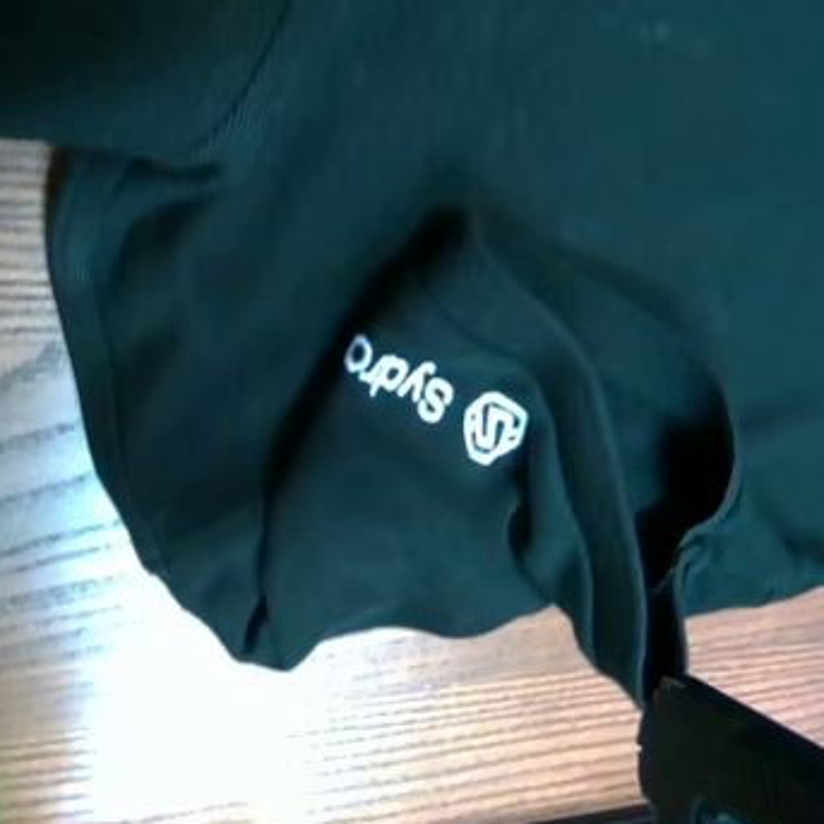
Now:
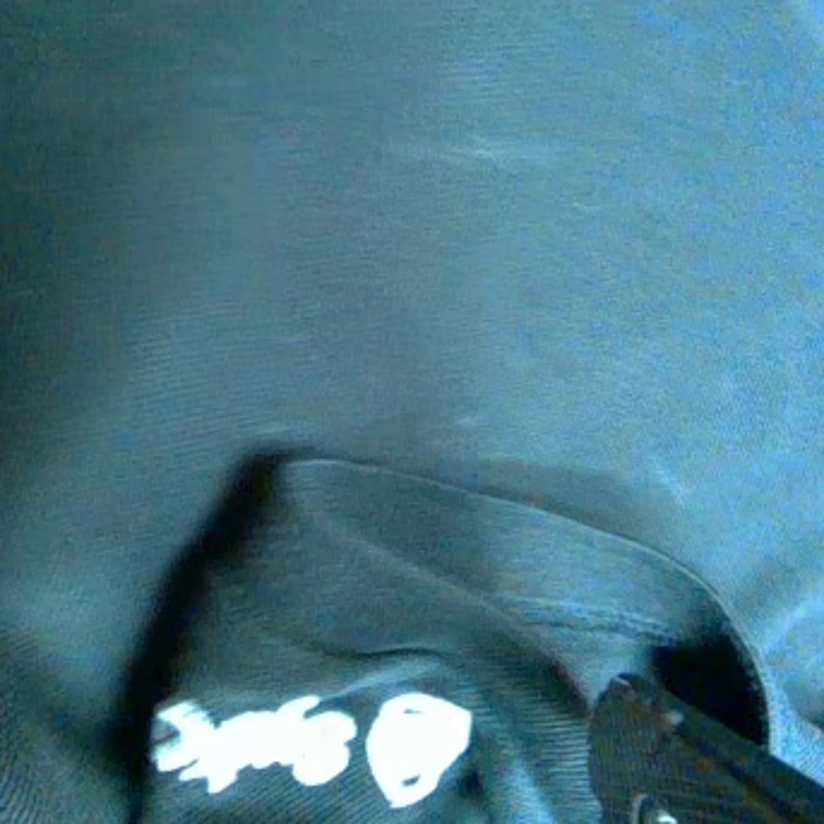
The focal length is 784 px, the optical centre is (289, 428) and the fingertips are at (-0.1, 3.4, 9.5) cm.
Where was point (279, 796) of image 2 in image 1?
[405, 419]
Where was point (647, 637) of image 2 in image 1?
[666, 416]
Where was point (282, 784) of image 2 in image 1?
[408, 412]
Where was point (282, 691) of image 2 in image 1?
[420, 349]
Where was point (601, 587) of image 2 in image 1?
[645, 365]
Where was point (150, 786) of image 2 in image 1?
[339, 378]
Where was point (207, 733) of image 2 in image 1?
[373, 359]
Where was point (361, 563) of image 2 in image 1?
[498, 283]
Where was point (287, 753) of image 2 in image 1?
[414, 393]
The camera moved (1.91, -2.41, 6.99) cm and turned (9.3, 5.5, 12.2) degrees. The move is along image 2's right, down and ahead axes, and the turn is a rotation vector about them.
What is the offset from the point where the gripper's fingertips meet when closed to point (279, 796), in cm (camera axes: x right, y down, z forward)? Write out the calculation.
Match in image 1: (405, 419)
Lens distortion: small
Corrected for the turn = (405, 419) rotated by (-9.3, -5.5, -12.2) degrees = (339, 529)
Shift in y = 529 - 796 = -267 px
Pixels from centre = 529 - 428 = 101 px
Depth = (focal length * move down - pixels from centre * move ahead) / shift = (784 * (-2.41) - 101 * 6.99) / (-267) = (-1889.44 - 705.99) / (-267) = -2595.43 / (-267) = 9.7 cm
Right of the camera = (x - centre x) * depth / focal length = (279 - 289) * 9.7 / 784 = -0.1 cm
Down from the camera = (y - centre y) * depth / focal length = (796 - 428) * 9.7 / 784 = 4.6 cm
From the fingertips = (right, down, depth) - fingertips = (-0.1, 4.6, 9.7) - (-0.1, 3.4, 9.5) = (0.0, 1.2, 0.2) cm
Would the fingertips close on that exact spot? maybe
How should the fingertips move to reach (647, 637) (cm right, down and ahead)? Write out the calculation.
Match in image 1: (666, 416)
Lens distortion: small
Corrected for the turn = (666, 416) rotated by (-9.3, -5.5, -12.2) degrees = (581, 472)
Shift in y = 472 - 637 = -165 px
Pixels from centre = 472 - 428 = 44 px
Depth = (focal length * move down - pixels from centre * move ahead) / shift = (784 * (-2.41) - 44 * 6.99) / (-165) = (-1889.44 - 307.56) / (-165) = -2197 / (-165) = 13.3 cm
Right of the camera = (x - centre x) * depth / focal length = (647 - 289) * 13.3 / 784 = 6.1 cm
Down from the camera = (y - centre y) * depth / focal length = (637 - 428) * 13.3 / 784 = 3.5 cm
From the fingertips = (right, down, depth) - fingertips = (6.1, 3.5, 13.3) - (-0.1, 3.4, 9.5) = (6.2, 0.1, 3.8) cm
Would the fingertips close on that exact spot? no
